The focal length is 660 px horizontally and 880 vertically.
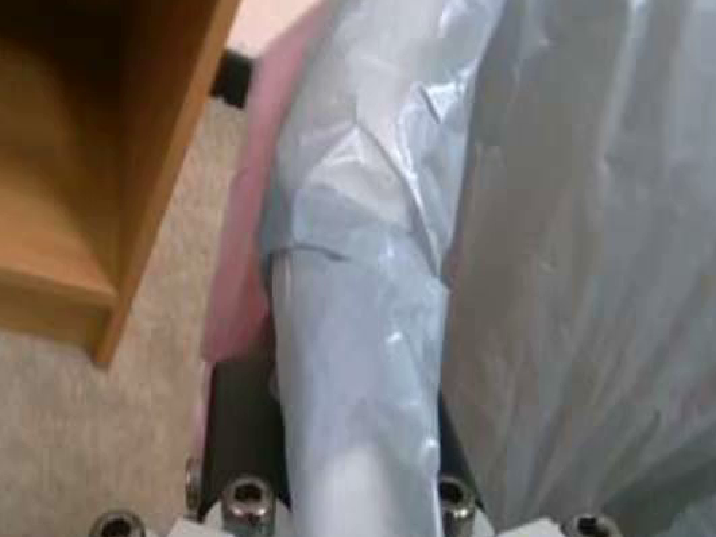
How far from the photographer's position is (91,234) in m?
0.49

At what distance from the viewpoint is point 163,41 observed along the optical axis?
46.4cm

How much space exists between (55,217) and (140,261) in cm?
7.9

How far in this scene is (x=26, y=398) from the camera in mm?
458

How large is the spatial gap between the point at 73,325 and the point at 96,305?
0.03 meters

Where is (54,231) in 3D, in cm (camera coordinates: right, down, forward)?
(-22.8, -2.2, 46.8)

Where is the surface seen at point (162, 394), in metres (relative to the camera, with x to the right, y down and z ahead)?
(-0.165, 0.080, 0.533)

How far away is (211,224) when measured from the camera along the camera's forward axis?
26.67 inches

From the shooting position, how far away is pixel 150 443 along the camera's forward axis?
503 millimetres

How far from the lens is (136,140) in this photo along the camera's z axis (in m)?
0.49

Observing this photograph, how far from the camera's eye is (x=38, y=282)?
1.457 feet

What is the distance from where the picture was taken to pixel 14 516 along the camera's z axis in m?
0.41

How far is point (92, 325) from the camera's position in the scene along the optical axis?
1.623 ft

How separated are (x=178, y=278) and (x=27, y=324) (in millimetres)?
161

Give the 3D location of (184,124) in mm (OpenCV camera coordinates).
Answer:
(-109, -67, 406)
